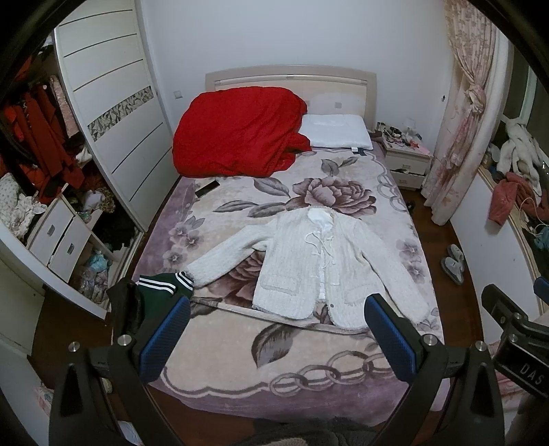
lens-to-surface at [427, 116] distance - 1.316 m.
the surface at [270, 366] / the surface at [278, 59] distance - 1.878 m.
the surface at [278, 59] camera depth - 1.217 m.
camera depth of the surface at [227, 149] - 1.160 m.
